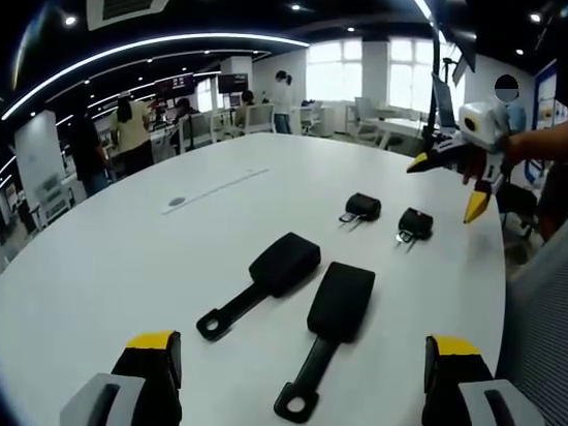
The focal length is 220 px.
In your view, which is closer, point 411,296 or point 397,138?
point 411,296

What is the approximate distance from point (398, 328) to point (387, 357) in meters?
0.034

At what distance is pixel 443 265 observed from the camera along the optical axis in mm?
231

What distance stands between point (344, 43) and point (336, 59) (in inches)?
16.78

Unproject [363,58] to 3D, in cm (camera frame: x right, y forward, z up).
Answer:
(144.5, 328.8, 306.3)

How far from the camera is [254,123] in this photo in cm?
287.9

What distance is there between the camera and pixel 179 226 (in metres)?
0.367

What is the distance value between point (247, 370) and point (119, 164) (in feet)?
8.103

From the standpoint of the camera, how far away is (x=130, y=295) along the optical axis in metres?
0.231

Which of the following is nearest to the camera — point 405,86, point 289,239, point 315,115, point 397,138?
point 289,239

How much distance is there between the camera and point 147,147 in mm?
1899

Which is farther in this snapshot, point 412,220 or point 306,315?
point 412,220

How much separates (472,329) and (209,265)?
0.334m

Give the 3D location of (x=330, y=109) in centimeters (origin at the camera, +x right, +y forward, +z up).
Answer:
(92.0, 406.1, 214.8)

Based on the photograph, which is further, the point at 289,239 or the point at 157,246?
the point at 157,246

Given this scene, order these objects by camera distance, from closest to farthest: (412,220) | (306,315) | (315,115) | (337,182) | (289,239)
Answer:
(306,315), (289,239), (412,220), (337,182), (315,115)

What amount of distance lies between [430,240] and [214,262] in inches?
12.50

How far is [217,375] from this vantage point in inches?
5.84

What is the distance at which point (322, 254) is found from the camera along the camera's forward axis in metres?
0.276

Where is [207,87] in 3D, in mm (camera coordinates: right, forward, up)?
(-2264, 5298, 3640)

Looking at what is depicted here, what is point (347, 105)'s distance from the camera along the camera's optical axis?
3.795m

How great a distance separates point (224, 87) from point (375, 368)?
13.435 ft

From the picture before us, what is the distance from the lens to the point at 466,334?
0.141 meters
